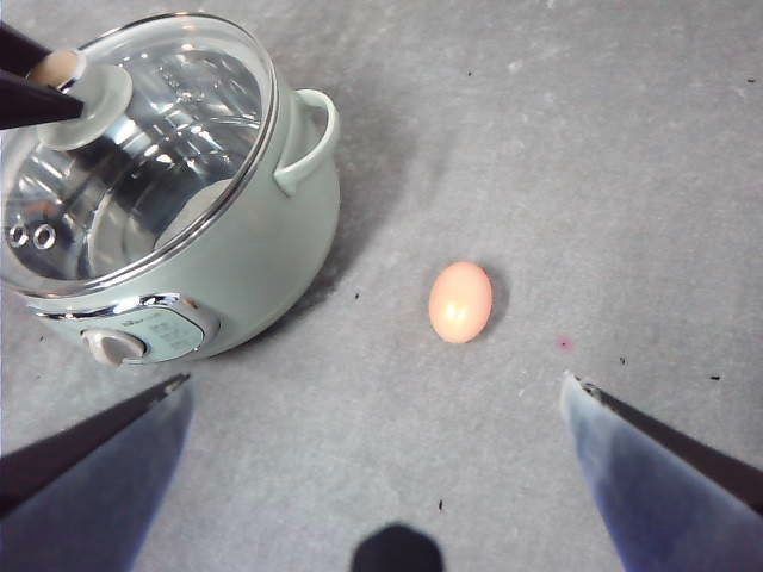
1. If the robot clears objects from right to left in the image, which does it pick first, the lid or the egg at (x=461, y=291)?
the egg
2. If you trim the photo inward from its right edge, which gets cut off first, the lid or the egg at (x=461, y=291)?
the egg
